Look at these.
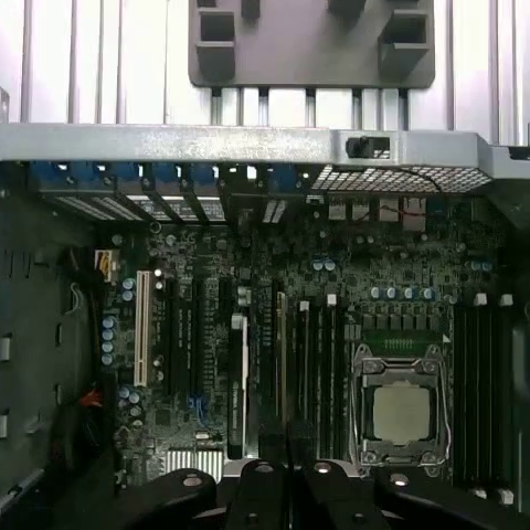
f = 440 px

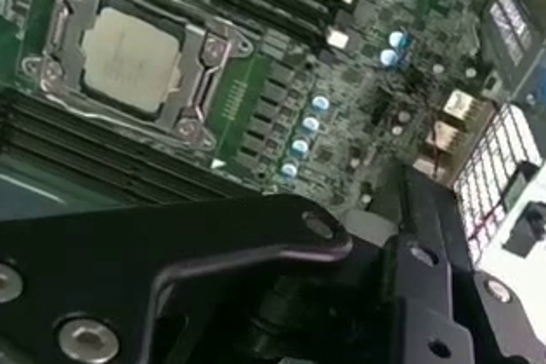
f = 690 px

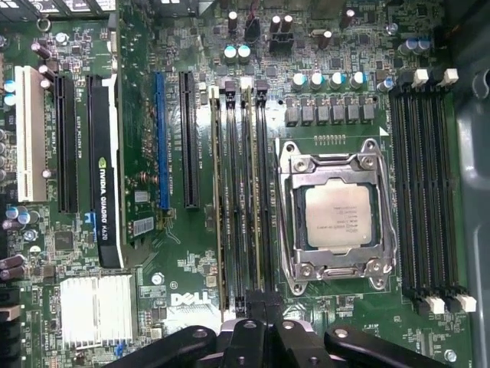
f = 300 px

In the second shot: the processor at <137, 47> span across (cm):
5
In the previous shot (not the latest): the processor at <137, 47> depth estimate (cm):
33
